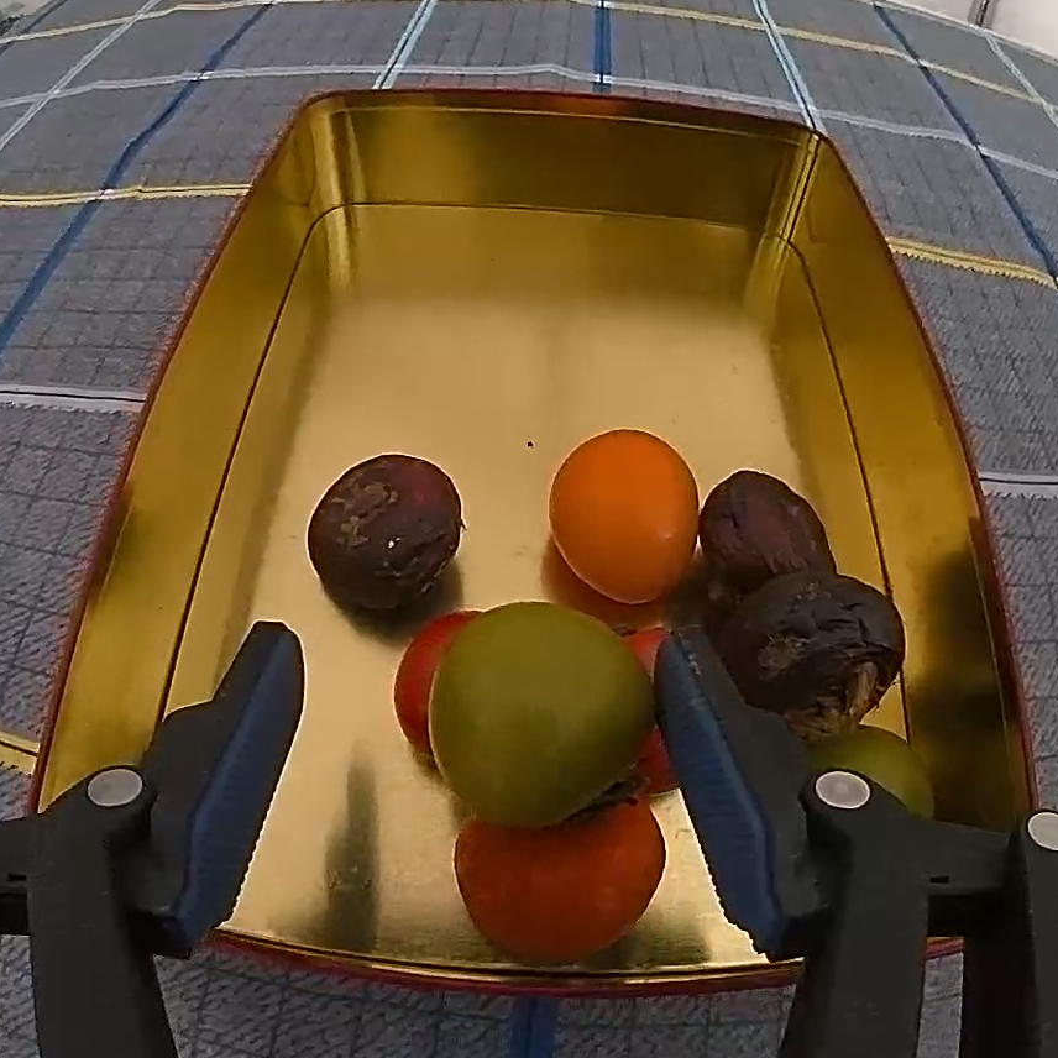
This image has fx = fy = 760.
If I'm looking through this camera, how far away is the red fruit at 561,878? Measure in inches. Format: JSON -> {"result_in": 4.4}
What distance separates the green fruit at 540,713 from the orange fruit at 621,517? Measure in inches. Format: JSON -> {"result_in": 2.5}
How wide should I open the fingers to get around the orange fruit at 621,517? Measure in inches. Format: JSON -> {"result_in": 1.3}
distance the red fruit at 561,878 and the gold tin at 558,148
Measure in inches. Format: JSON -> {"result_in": 8.4}
